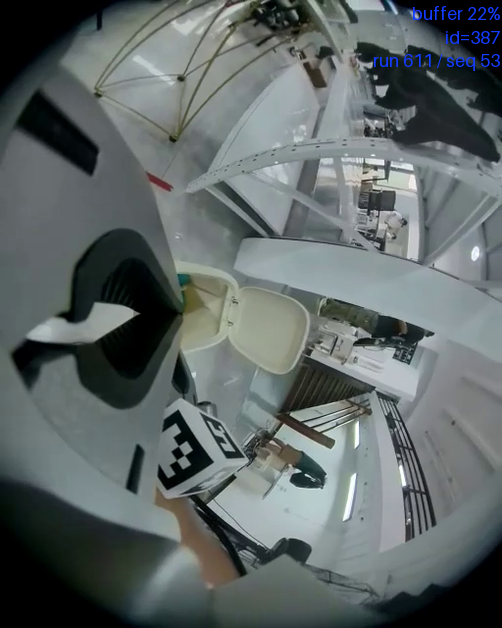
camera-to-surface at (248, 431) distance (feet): 4.7
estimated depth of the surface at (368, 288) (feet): 1.7
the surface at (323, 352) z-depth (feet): 8.0
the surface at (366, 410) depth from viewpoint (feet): 10.5
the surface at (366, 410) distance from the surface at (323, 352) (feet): 10.2
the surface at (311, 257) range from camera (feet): 2.2
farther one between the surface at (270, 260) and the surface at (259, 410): surface at (259, 410)
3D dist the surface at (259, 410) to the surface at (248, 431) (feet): 1.1
